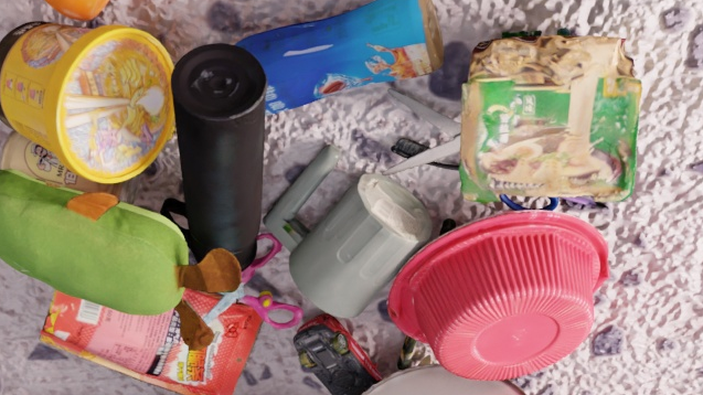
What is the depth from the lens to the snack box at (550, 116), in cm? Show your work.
Edge pixels: (461, 116), (638, 116)
Physical size across the view ~ 12.9 cm
Size in the image = 638 - 461 = 177 px
Focal length ~ 1010 px
Distance = focal length * physical size / size in the image = 1010 * 12.9 / 177 = 73.6 cm
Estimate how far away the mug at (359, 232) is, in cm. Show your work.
Edge pixels: (398, 182), (302, 296)
Physical size across the view ~ 12.9 cm
Size in the image = sqrt((398 - 302)**2 + (296 - 182)**2) = 149 px
Distance = focal length * physical size / size in the image = 1010 * 12.9 / 149 = 87.4 cm
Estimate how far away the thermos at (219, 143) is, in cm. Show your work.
Edge pixels: (243, 48), (243, 268)
Physical size across the view ~ 17.7 cm
Size in the image = 268 - 48 = 220 px
Distance = focal length * physical size / size in the image = 1010 * 17.7 / 220 = 81.3 cm
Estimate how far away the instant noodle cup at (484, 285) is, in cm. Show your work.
Edge pixels: (391, 285), (601, 285)
Physical size across the view ~ 17.9 cm
Size in the image = 601 - 391 = 210 px
Distance = focal length * physical size / size in the image = 1010 * 17.9 / 210 = 86.1 cm
